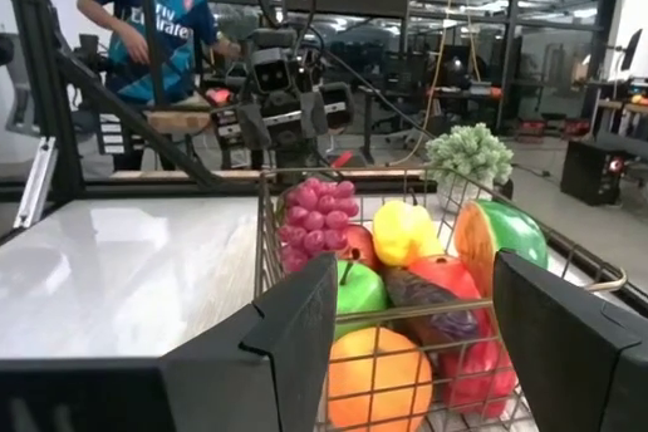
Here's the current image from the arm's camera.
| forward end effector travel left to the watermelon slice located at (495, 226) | 0.172 m |
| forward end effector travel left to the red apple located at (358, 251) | 0.239 m |
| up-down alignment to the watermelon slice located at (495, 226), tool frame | down: 0.063 m |
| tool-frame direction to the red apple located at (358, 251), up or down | down |
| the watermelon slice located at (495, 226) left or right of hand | right |
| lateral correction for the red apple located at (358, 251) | left |
